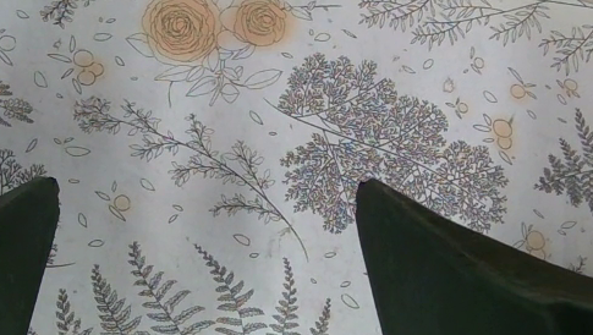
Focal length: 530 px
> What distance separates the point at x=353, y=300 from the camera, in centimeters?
It's roughly 26.4 centimeters from the lens.
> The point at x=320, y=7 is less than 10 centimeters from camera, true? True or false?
false
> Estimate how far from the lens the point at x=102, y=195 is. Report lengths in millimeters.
It's 234 millimeters away.
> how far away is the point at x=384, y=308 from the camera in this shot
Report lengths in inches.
The camera is 5.2 inches from the point at x=384, y=308.
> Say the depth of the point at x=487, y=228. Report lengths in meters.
The point at x=487, y=228 sits about 0.289 meters away.
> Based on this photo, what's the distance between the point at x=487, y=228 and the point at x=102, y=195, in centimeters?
approx 19.4 centimeters
